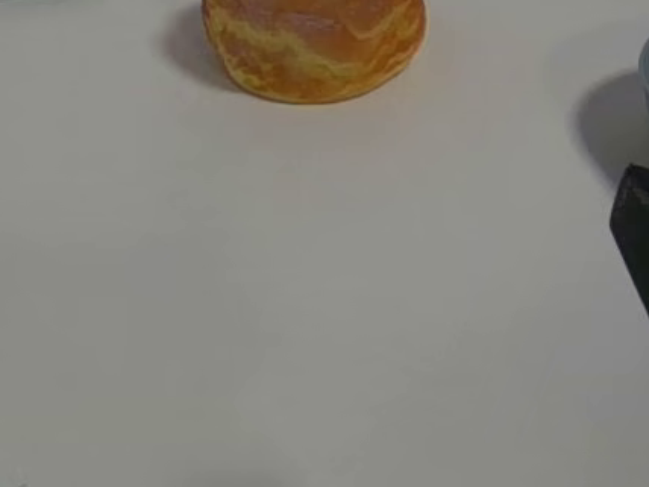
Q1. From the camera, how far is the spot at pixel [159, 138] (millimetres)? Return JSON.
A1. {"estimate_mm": 318}

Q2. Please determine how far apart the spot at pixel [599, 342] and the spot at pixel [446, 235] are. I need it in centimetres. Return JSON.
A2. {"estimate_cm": 5.2}

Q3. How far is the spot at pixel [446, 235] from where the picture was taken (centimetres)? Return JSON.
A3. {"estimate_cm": 29.1}

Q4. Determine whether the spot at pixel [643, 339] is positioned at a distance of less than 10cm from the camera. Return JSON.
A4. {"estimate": false}

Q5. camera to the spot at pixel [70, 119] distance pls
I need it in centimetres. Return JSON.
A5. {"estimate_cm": 32.7}

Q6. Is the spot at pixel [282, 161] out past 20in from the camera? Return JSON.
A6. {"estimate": false}

